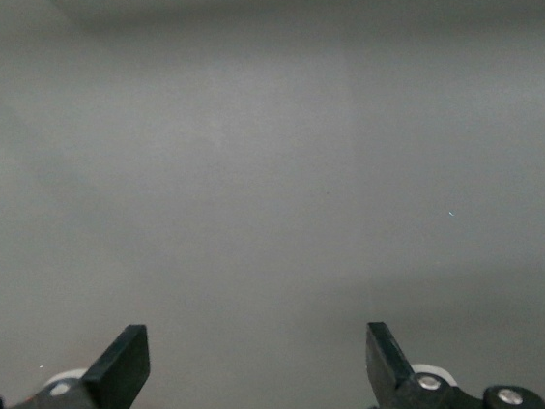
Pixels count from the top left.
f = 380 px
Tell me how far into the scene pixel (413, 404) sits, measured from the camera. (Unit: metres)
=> Roughly 0.096 metres.
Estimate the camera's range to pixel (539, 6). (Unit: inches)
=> Roughly 21.2 inches.
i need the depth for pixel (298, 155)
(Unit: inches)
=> Roughly 23.0 inches.
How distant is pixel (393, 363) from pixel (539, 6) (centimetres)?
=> Roughly 64.7 centimetres.
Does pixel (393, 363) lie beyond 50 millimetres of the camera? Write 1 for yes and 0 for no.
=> 1
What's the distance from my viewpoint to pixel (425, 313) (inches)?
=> Roughly 22.8 inches.
